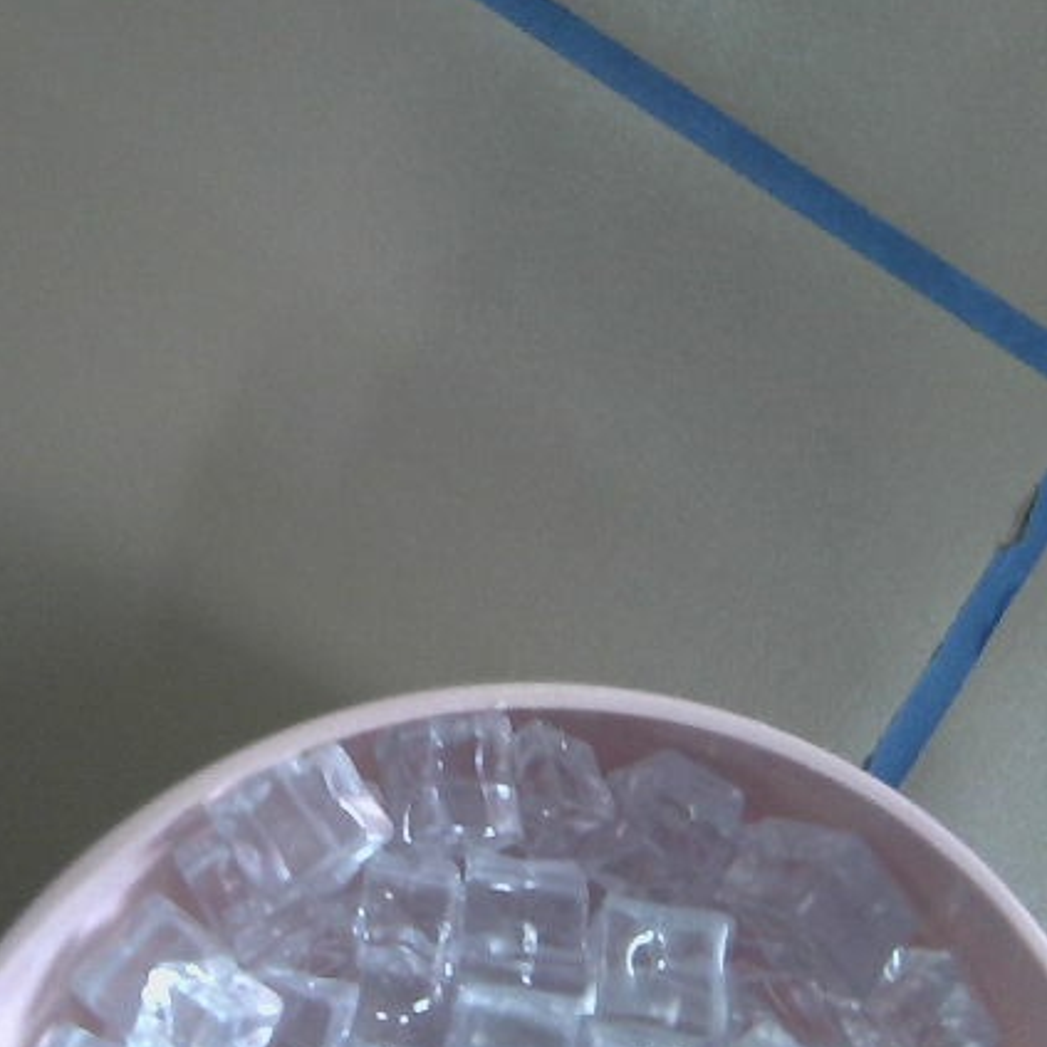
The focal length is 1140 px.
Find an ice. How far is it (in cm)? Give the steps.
Location: (659, 956)
Edges: (589, 953), (725, 977)
Span in the image = sqrt((725 - 589)^2 + (977 - 953)^2) = 138 px
True span: about 2.6 cm
Depth = focal length * true span / span in the image = 1140 * 2.6 / 138 = 21.5 cm
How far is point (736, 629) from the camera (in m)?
0.276
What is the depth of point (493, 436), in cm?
27.3
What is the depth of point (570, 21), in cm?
27.3
